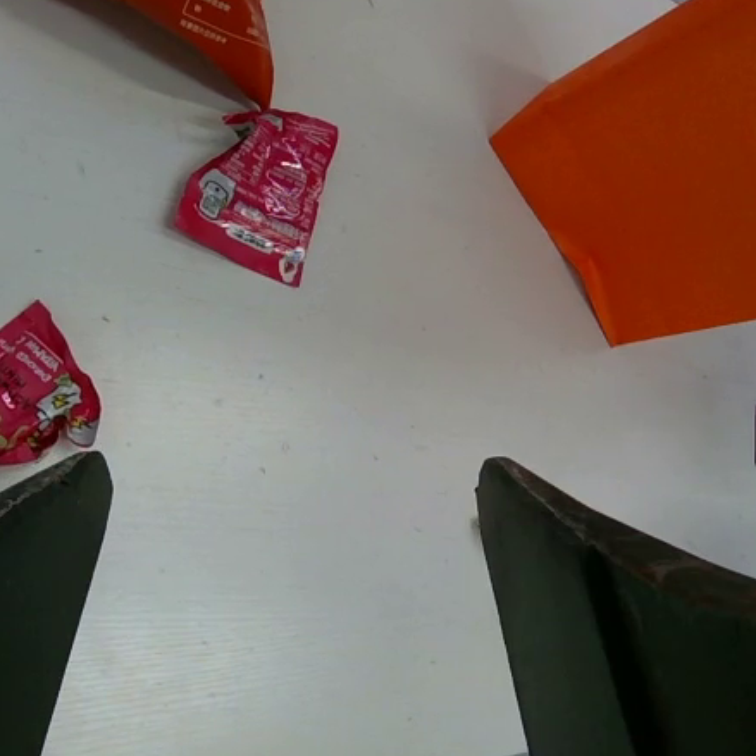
1. Need the left-right offset of the red-orange chip bag seen at [4, 403] wrt the fingertips.
Left by 14.0 cm
2. how far left-right is the packet seen at [248, 205] relative to the hand
Left by 3.5 cm
3. What's the along-axis gap between the gripper tips and the red-orange chip bag seen at [4, 403]?
11.3 cm
